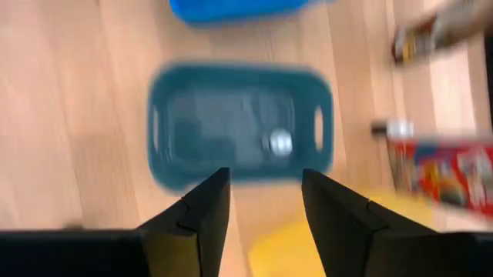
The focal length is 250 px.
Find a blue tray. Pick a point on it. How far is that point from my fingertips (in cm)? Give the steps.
Where the fingertips would meet: pixel (269, 179), depth ≈ 10.9 cm
Blue tray: pixel (221, 105), depth ≈ 25.6 cm
Ahead = object depth − fingertip depth = 25.6 − 10.9 = 14.7 cm
Right of the fingertips ≈ -3.5 cm
Down from the fingertips ≈ -5.1 cm
Distance = √(ahead² + right² + down²) = √(14.7² + (-3.5)² + (-5.1)²) = 15.9 cm
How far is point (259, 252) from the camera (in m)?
0.271
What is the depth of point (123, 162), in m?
0.237
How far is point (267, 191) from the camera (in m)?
0.273
